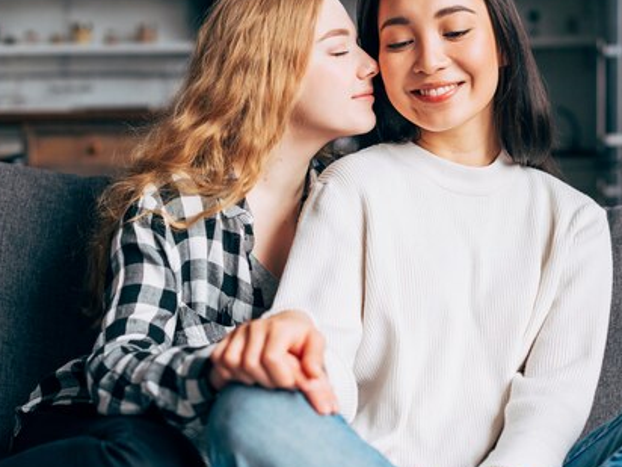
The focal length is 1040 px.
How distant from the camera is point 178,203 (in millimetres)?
1421

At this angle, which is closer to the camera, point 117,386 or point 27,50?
point 117,386

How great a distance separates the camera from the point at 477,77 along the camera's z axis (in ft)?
4.81

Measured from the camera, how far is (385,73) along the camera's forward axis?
1507mm

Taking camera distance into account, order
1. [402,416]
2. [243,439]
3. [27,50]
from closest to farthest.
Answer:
[243,439] → [402,416] → [27,50]

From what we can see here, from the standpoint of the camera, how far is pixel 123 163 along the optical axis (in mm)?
1620

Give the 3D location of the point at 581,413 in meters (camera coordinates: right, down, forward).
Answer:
(0.34, 0.23, 1.32)

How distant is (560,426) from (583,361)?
0.37 feet

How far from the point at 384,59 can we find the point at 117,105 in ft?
16.2

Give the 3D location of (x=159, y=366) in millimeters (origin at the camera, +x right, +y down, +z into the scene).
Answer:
(-170, 149, 1163)

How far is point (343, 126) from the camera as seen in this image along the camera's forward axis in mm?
1499

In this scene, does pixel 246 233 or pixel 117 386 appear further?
pixel 246 233

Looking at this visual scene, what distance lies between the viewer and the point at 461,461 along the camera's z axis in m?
1.32

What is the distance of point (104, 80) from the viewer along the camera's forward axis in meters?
6.20

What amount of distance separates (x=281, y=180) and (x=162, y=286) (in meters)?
0.30

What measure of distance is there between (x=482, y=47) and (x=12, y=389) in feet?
2.72

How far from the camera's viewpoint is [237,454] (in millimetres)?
1046

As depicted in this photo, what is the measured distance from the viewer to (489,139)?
155 cm

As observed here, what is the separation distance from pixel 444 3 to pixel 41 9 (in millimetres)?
5107

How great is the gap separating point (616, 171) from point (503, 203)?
2.88 metres

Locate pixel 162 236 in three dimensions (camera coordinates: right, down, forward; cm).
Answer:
(-20, 0, 137)

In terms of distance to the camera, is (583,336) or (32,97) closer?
(583,336)

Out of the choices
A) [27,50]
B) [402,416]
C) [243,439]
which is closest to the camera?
[243,439]
